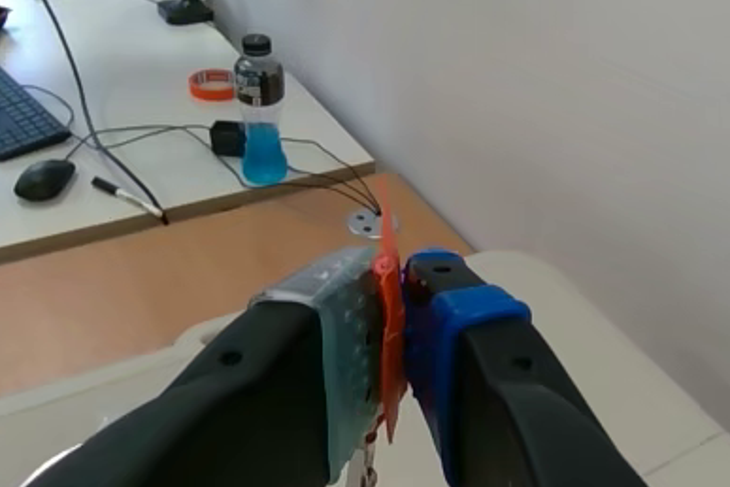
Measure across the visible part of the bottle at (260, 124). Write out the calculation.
True size ≈ 22.5 cm
Endpoints: (257, 34), (263, 183)
Size in pixels = √((263 − 257)² + (183 − 34)²) = 149 px
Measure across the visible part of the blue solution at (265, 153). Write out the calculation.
True size ≈ 9.2 cm
Endpoints: (265, 123), (265, 184)
Size in pixels = 184 − 123 = 61 px
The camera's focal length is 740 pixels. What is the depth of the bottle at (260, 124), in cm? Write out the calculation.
Distance from the camera = focal length × true size ÷ size in pixels = 740 × 22.5 ÷ 149 = 111.7 cm
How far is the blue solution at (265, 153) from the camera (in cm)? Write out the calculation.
Distance from the camera = focal length × true size ÷ size in pixels = 740 × 9.2 ÷ 61 = 111.6 cm
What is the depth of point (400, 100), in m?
1.137
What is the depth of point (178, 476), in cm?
7.3
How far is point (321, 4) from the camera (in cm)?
127.6
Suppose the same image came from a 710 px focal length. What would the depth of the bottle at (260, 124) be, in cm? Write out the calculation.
Distance from the camera = focal length × true size ÷ size in pixels = 710 × 22.5 ÷ 149 = 107.2 cm
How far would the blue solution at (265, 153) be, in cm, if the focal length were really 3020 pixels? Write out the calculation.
Distance from the camera = focal length × true size ÷ size in pixels = 3020 × 9.2 ÷ 61 = 455.5 cm
